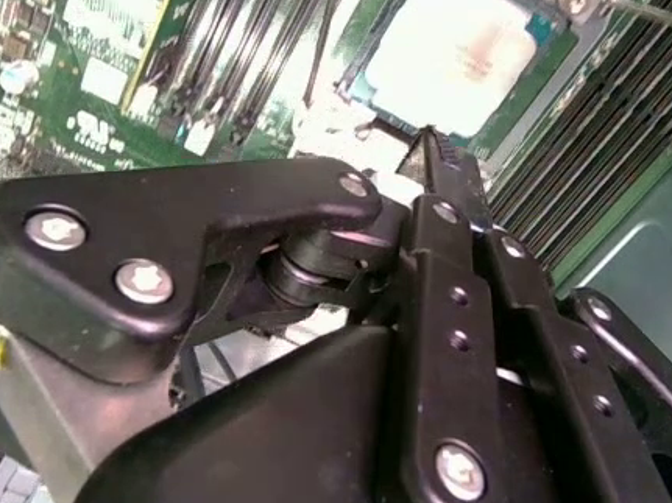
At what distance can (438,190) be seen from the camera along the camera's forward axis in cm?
13.8

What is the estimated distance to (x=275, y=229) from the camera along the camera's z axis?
102 mm

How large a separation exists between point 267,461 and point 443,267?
0.047 metres

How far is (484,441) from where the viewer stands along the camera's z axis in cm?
7.1

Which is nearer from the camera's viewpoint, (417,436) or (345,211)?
(417,436)

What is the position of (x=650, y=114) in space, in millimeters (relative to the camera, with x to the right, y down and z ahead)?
(105, -46, 196)

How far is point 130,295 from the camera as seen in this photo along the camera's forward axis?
73mm

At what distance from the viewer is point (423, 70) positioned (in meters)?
0.192

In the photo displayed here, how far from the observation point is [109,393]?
75mm

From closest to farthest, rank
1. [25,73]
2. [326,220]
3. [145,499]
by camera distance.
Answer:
[145,499]
[326,220]
[25,73]

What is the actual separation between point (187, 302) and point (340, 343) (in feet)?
0.073

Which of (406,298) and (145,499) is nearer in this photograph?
(145,499)

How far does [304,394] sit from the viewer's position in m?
0.076

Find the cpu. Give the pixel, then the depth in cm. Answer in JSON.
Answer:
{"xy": [463, 52], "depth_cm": 18.8}

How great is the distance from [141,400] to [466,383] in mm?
40

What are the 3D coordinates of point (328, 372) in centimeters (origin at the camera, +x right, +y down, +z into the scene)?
(-0.1, 1.6, 8.1)

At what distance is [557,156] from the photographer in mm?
211
